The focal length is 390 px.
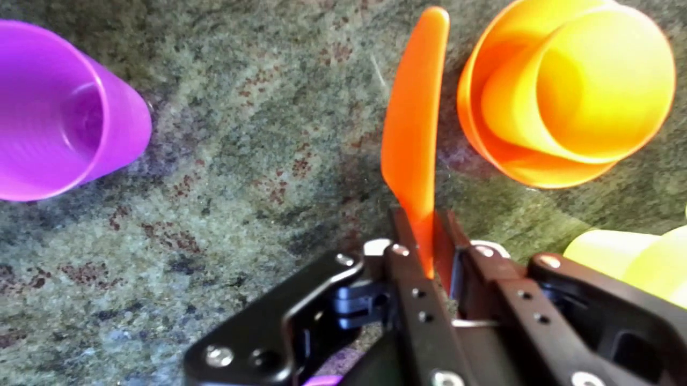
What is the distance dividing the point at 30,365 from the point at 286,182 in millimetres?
213

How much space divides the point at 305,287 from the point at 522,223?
0.239 m

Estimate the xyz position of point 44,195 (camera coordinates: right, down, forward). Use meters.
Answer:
(-0.135, 0.000, 0.176)

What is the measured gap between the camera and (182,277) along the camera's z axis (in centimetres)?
27.2

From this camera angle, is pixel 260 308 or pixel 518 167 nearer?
pixel 260 308

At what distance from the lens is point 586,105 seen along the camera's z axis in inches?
10.16

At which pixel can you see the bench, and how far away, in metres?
(231,182), 0.268 metres

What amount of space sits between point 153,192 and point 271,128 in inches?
3.50

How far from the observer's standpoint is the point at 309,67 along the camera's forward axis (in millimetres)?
265

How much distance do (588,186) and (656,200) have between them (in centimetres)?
6.0

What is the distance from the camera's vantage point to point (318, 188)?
0.276 metres

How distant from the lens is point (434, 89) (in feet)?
0.499

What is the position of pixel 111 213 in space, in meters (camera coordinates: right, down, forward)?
(-0.156, 0.012, 0.261)

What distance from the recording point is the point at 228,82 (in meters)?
0.260

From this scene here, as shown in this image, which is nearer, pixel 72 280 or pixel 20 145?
pixel 20 145

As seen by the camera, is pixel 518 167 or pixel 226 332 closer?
pixel 226 332

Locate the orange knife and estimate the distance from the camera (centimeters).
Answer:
(416, 107), 15.6 centimeters

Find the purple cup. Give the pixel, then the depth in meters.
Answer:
[122,128], 0.196 meters

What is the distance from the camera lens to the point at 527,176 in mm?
249

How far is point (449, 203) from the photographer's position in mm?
289

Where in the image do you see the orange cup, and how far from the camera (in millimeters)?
[607,86], 239 millimeters
